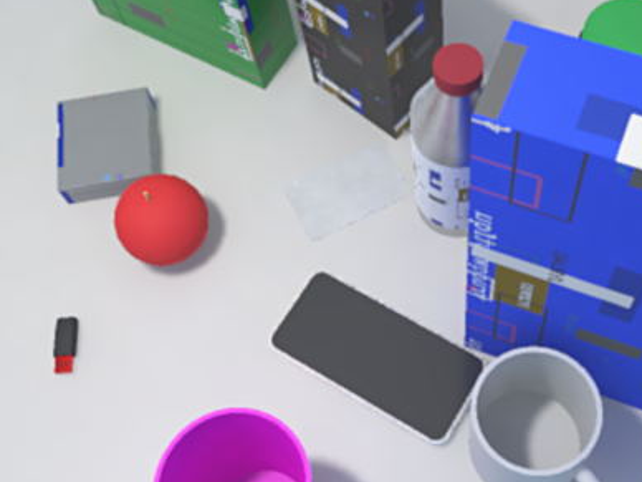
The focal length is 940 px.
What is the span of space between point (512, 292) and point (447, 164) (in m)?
0.105

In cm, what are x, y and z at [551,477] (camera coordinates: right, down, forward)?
(13.4, 13.7, 53.7)

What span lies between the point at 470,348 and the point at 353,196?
0.493 ft

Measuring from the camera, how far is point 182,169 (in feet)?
2.460

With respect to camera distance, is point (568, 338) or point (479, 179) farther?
point (568, 338)

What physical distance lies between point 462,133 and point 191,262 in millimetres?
245

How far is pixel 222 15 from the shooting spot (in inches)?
27.66

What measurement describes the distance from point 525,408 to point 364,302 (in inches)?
5.32

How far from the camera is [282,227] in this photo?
0.717 meters

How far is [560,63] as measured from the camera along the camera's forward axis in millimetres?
394

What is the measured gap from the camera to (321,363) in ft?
2.160

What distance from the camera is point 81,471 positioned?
0.657 m

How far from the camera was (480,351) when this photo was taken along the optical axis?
25.74 inches

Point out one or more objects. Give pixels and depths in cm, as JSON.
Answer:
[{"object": "mug", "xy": [538, 431], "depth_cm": 62.2}]

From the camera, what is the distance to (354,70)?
69.3 centimetres

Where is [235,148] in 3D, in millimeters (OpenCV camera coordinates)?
(-67, -74, 752)
